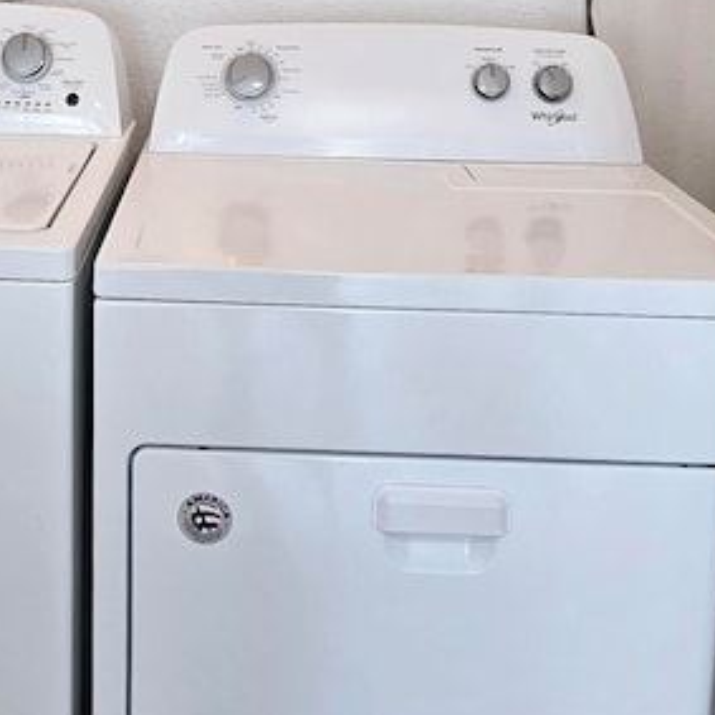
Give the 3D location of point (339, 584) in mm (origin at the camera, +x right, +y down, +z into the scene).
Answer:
(-18, 217, 1519)

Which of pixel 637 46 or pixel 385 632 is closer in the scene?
pixel 385 632

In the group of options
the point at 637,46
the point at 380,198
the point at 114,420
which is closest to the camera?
the point at 114,420

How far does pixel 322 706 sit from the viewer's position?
155 cm

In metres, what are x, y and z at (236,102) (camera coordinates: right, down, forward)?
(-0.16, -0.33, 2.03)

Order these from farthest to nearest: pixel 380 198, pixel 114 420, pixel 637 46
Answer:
1. pixel 637 46
2. pixel 380 198
3. pixel 114 420

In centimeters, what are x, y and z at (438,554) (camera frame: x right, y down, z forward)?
(8, 19, 152)

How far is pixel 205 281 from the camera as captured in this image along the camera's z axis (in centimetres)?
143

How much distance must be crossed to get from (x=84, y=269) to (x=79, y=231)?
37mm

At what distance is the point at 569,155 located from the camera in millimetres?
2055

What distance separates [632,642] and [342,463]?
0.33m

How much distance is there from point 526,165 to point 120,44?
24.7 inches

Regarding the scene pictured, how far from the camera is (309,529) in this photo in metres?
1.50

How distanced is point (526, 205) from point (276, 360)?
17.8 inches

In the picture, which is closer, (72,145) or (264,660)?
(264,660)

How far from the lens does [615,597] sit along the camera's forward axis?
1.54 metres

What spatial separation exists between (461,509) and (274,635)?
22 centimetres

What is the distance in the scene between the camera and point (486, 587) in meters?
1.53

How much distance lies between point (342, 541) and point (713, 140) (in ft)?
3.70

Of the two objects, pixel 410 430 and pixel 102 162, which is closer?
pixel 410 430

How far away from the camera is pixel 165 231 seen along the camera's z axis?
1561 millimetres

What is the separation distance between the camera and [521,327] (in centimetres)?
146

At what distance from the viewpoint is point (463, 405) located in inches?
58.2
